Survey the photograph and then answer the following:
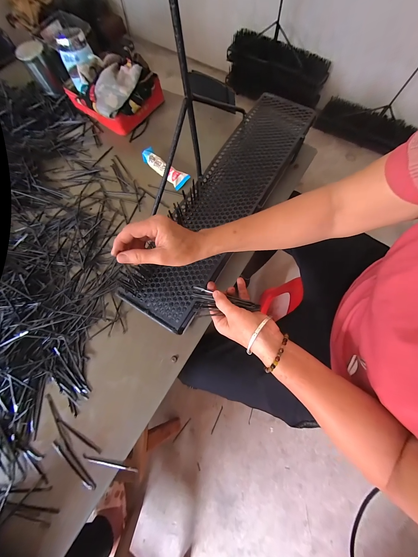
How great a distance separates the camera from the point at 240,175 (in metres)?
0.448

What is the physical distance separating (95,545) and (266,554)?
61.3 centimetres

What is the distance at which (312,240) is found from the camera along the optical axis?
339 mm

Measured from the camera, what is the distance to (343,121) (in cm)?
120.8

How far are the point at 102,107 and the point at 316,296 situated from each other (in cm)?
72.4

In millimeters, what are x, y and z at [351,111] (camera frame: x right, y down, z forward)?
(832, -971, 1177)

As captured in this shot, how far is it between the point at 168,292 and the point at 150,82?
0.591 m

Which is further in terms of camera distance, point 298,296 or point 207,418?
point 207,418

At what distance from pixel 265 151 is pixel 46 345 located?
0.633 m

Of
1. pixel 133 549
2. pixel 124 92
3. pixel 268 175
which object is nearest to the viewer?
pixel 268 175

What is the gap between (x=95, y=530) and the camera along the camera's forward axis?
67.3 centimetres

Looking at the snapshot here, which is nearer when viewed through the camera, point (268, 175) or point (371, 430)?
point (371, 430)

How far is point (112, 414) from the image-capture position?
40.0 centimetres

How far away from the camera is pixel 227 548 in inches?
29.00

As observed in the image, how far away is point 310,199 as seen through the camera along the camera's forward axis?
0.995ft

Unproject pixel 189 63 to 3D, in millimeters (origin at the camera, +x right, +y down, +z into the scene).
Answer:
(-145, -1621, 1522)

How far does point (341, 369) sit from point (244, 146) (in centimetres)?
48.9

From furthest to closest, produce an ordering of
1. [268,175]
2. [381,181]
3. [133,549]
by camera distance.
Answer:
[133,549], [268,175], [381,181]

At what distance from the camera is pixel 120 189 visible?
1.763 feet

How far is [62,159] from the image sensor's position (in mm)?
584

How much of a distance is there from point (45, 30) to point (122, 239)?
35.27 inches

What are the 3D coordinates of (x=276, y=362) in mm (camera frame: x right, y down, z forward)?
(90, 112, 269)

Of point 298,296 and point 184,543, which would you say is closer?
point 298,296
